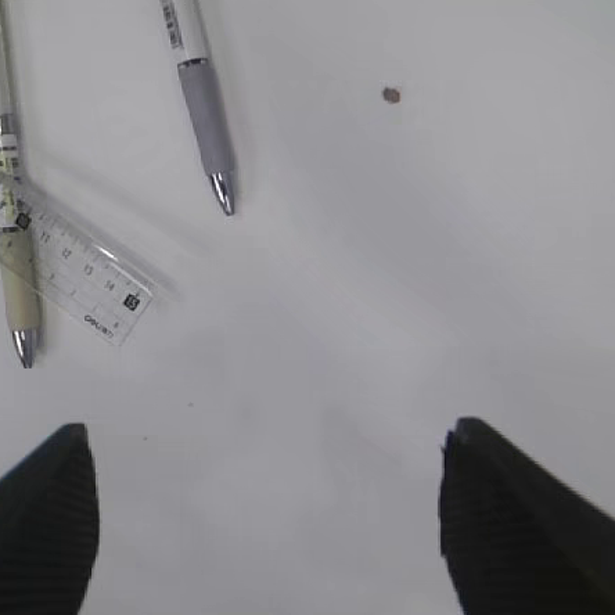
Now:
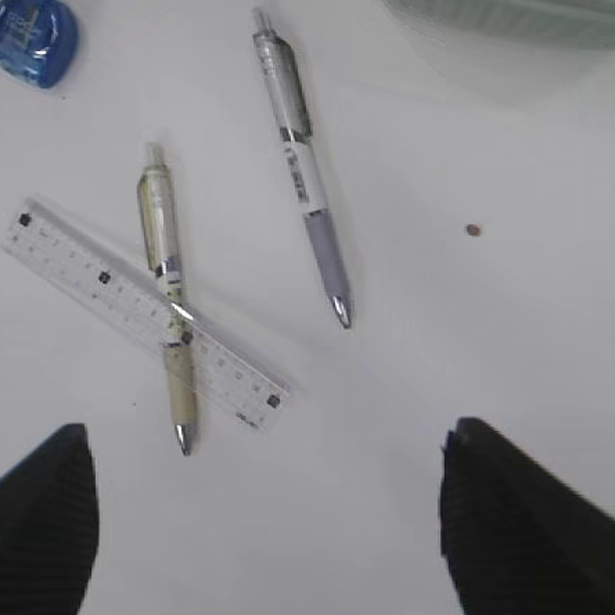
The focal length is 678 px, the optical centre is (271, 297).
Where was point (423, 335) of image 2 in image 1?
[323, 228]
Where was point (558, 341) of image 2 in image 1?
[485, 238]
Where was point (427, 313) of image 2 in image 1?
[329, 200]
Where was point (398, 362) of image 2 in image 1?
[291, 260]
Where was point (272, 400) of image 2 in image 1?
[129, 301]
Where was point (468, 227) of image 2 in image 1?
[386, 92]
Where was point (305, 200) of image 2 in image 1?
[179, 44]
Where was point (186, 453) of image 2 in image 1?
[26, 366]
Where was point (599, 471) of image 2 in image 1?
[522, 395]
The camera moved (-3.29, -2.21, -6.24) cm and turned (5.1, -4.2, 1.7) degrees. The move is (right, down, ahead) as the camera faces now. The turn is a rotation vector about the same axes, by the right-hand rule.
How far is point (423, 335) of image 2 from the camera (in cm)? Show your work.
Same point in image 1: (323, 228)
Lens distortion: small
Without the rotation = (323, 228) rotated by (-5.1, 4.2, -1.7) degrees = (372, 286)
Parallax in x = 372 - 423 = -51 px
Pixels from centre = 372 - 271 = 101 px
Depth = (focal length × move right - pixels from centre × move ahead) / parallax = (678 × (-3.29) - 101 × (-6.24)) / (-51) = (-2230.62 - (-630.24)) / (-51) = -1600.38 / (-51) = 31.4 cm
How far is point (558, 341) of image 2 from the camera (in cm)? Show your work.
Same point in image 1: (485, 238)
Lens distortion: small
Without the rotation = (485, 238) rotated by (-5.1, 4.2, -1.7) degrees = (539, 291)
Parallax in y = 291 - 341 = -50 px
Pixels from centre = 291 - 297 = -6 px
Depth = (focal length × move down - pixels from centre × move ahead) / parallax = (678 × (-2.21) - (-6) × (-6.24)) / (-50) = (-1498.38 - 37.44) / (-50) = -1535.82 / (-50) = 30.7 cm
